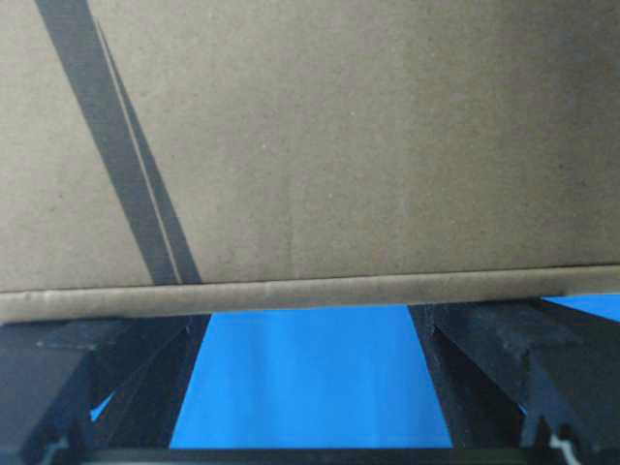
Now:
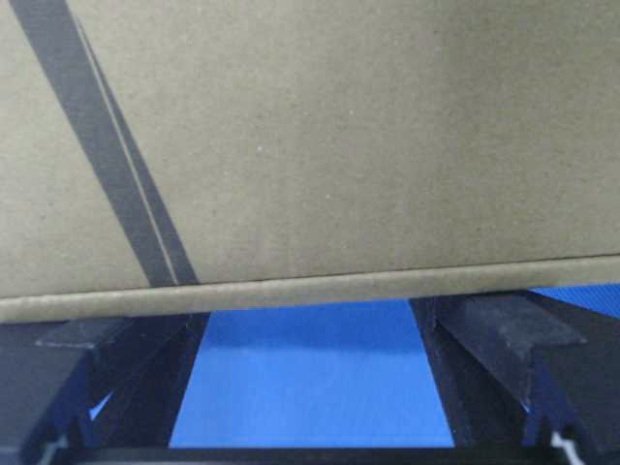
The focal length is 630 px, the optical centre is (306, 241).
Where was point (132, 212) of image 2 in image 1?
moved
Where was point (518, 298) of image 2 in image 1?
on the gripper
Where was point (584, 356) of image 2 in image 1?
on the gripper
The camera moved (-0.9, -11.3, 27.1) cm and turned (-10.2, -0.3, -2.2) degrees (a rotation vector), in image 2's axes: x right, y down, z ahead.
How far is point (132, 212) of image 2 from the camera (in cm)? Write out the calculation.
In image 1: it moved, so can't triangulate
Estimated depth ~ 9.8 cm
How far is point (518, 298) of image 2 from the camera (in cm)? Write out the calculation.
In image 1: it moves with the camera, so can't triangulate
Estimated depth ~ 10.7 cm
